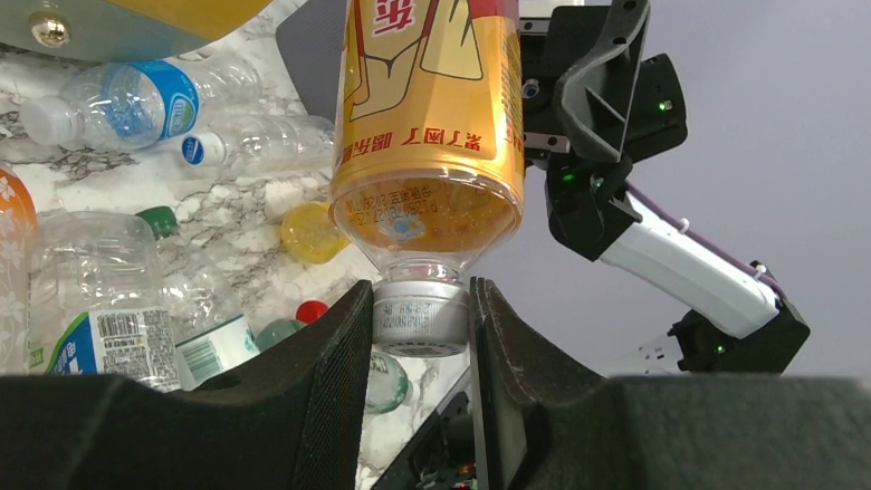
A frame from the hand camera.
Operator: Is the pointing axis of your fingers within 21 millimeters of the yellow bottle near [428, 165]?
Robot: No.
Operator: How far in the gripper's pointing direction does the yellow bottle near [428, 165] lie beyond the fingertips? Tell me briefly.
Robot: Still 11 millimeters.
